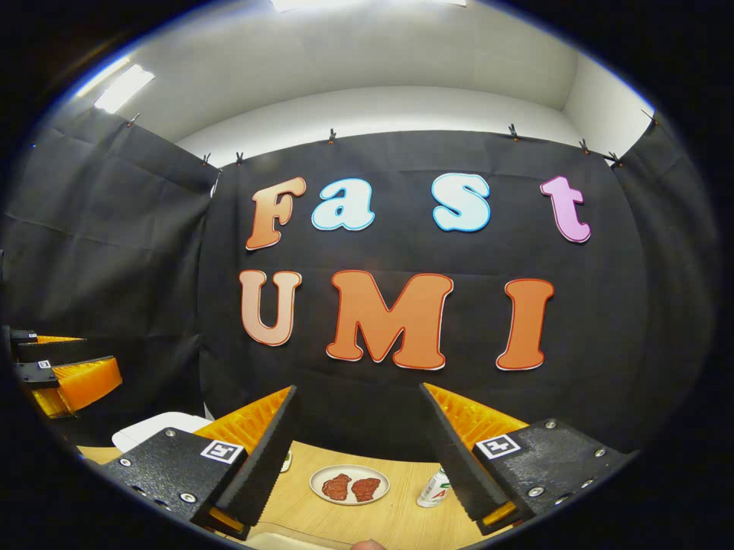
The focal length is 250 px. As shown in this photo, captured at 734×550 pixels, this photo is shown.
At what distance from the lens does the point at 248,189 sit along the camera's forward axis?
966 millimetres

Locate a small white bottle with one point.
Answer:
(432, 489)

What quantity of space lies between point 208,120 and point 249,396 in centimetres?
255.4

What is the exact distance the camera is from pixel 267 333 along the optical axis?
79.6 cm

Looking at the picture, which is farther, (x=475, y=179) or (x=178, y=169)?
(x=178, y=169)

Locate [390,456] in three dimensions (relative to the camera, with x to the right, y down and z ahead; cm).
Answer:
(8.9, 69.5, 60.6)

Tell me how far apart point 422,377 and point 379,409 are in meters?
0.182

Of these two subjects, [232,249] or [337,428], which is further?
[232,249]

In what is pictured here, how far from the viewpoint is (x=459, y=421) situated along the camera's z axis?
9.4 cm

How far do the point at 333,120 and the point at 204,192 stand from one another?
2.821ft

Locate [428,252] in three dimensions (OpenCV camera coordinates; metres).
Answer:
(0.183, -0.076, 0.705)

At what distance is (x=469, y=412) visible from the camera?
99 millimetres

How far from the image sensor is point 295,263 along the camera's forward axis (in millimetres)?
821

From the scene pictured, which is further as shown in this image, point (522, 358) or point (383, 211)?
point (383, 211)

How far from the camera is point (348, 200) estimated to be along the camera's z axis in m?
0.814

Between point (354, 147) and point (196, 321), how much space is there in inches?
43.82

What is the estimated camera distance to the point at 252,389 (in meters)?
0.784

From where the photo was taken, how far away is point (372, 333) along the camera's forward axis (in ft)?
2.297
